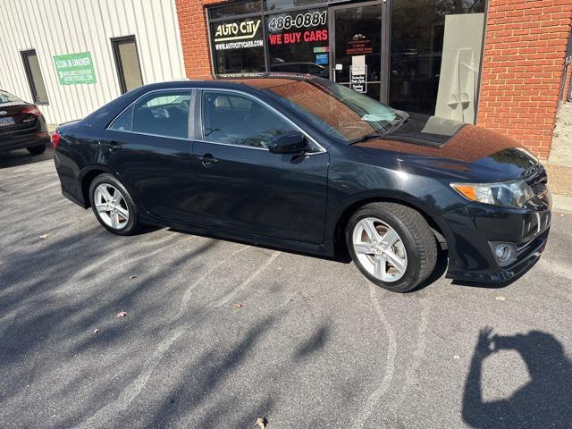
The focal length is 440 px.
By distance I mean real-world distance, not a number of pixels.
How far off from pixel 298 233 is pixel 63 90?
1195 cm

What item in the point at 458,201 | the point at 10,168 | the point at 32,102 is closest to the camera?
the point at 458,201

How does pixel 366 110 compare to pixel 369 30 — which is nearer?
pixel 366 110

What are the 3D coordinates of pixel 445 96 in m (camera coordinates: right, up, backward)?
(2.63, 1.96, -7.28)

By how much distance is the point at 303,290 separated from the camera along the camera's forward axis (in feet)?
11.6

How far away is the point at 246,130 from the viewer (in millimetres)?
3775

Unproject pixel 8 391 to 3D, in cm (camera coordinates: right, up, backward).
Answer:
(-167, -107, -266)

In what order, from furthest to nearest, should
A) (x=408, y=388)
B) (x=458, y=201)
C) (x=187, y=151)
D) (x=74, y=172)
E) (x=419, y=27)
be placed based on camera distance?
1. (x=419, y=27)
2. (x=74, y=172)
3. (x=187, y=151)
4. (x=458, y=201)
5. (x=408, y=388)

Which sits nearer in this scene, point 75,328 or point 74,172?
point 75,328

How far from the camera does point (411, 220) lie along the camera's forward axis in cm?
313

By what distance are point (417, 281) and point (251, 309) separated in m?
1.25

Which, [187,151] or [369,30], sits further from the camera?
[369,30]

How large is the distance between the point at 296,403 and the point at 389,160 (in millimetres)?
1754

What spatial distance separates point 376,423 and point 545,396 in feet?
3.05

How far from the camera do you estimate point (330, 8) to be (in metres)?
7.75

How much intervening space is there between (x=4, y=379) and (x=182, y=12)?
8592mm

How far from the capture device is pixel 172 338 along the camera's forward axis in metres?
3.06

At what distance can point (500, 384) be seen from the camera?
245cm

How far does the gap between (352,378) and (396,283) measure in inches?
39.0

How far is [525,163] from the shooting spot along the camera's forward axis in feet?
11.1

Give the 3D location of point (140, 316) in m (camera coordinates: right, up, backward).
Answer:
(-1.10, -0.77, -3.34)

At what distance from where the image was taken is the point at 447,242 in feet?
10.1

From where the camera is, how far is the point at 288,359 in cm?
277
